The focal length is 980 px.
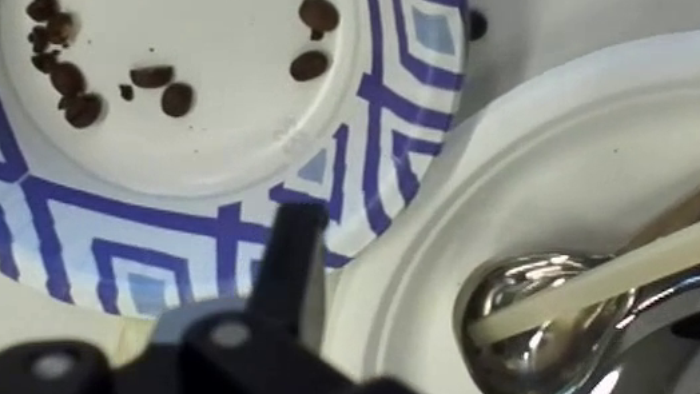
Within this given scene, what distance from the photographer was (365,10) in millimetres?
264

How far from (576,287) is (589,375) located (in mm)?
29

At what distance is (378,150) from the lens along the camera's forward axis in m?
0.255

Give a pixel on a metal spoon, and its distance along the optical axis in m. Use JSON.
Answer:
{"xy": [492, 371], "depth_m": 0.295}

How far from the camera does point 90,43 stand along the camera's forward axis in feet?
0.894

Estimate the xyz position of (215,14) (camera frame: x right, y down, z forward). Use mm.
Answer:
(-37, -51, 270)

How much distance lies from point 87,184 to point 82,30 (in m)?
0.043

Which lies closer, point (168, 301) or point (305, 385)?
point (305, 385)

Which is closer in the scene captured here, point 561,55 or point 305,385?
point 305,385

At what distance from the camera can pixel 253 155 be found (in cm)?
28.2

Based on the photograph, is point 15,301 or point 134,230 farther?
point 15,301

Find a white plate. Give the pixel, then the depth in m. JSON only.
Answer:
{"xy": [568, 119], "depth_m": 0.268}

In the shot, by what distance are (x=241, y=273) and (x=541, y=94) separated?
0.307ft

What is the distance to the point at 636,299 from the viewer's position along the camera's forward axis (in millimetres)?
295

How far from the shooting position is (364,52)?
269 mm

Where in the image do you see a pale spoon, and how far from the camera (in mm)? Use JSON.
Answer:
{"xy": [689, 247], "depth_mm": 283}

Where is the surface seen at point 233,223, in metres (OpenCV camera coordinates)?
(-0.032, 0.007, 0.273)

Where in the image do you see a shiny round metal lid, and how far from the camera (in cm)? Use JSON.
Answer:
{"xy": [656, 385], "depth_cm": 29.8}

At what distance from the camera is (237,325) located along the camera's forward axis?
11.8cm

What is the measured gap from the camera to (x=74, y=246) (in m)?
0.263

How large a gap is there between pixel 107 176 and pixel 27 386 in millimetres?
180
